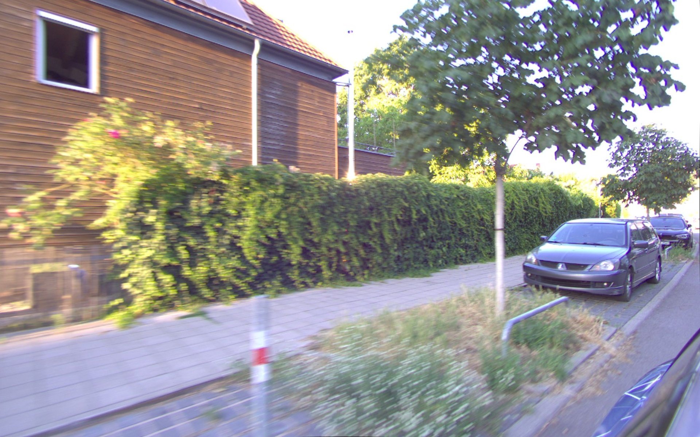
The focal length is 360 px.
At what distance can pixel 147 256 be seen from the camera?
5311 mm

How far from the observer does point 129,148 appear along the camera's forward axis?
18.1 ft

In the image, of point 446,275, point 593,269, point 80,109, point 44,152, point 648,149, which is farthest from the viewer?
point 648,149

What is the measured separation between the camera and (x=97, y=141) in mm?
5234

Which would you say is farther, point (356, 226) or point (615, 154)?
point (615, 154)

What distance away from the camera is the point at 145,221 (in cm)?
528

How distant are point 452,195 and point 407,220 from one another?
7.00ft

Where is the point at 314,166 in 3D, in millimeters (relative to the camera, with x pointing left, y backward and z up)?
(934, -11013, 1406)

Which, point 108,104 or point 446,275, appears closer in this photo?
point 108,104

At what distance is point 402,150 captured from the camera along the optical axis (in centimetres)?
431

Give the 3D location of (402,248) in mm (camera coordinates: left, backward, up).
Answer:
(-1416, -8982, -828)

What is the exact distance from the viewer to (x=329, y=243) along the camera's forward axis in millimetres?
7324

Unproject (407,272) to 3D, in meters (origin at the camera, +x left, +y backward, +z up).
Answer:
(-1.50, -8.68, -1.34)

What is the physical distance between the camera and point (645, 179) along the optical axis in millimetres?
12605

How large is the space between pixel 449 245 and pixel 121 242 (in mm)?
8216

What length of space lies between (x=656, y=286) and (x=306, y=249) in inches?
288

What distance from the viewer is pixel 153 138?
19.7ft

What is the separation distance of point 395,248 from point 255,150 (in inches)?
173

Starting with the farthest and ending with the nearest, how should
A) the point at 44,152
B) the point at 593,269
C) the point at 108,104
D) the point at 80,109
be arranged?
the point at 80,109
the point at 44,152
the point at 593,269
the point at 108,104

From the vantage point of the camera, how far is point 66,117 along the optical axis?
693 centimetres

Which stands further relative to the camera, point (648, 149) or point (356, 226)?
point (648, 149)

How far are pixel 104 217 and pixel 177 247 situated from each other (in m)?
1.16

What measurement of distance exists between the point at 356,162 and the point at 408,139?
331 inches
